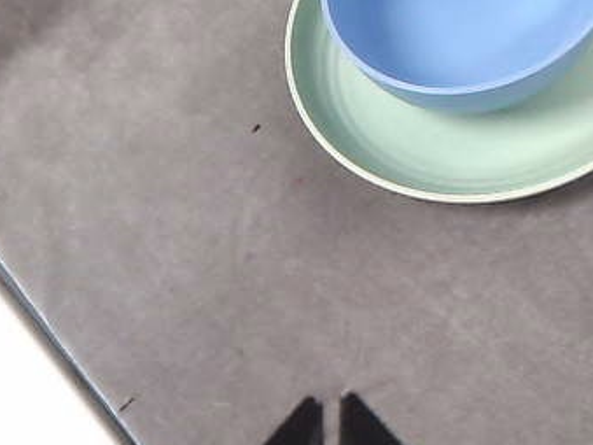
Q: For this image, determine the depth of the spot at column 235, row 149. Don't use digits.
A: forty-three centimetres
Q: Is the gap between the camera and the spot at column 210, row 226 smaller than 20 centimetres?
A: nope
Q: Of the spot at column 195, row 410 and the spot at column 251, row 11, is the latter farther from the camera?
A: yep
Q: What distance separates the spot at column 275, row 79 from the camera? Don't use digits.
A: forty-four centimetres
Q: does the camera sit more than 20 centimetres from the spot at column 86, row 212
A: yep
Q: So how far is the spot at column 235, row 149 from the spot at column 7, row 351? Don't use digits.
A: sixteen centimetres
